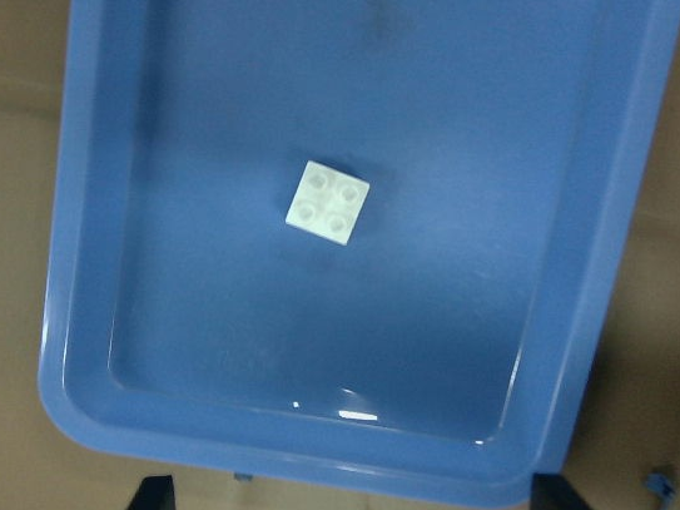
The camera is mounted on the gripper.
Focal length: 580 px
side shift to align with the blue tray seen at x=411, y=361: right: 42 millimeters
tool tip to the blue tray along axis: 162 millimeters
